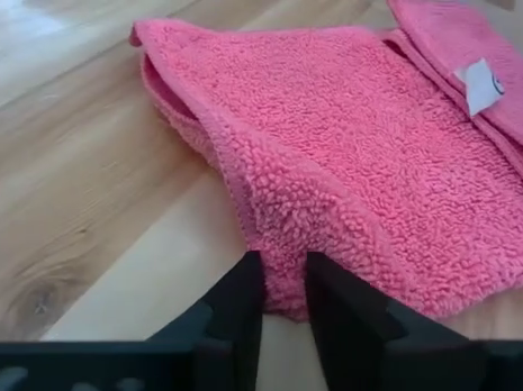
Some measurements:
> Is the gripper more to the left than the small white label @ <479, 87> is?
yes
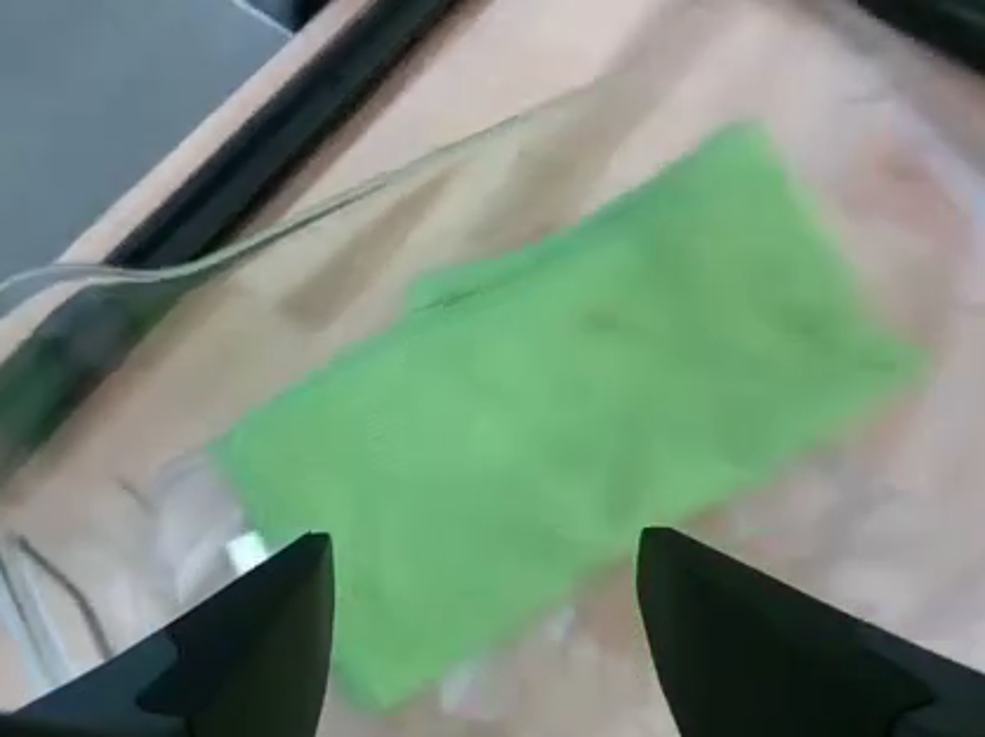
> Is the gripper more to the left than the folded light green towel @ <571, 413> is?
yes
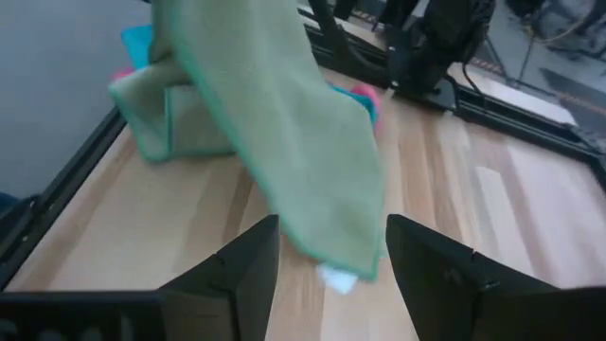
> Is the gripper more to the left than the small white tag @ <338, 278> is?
yes
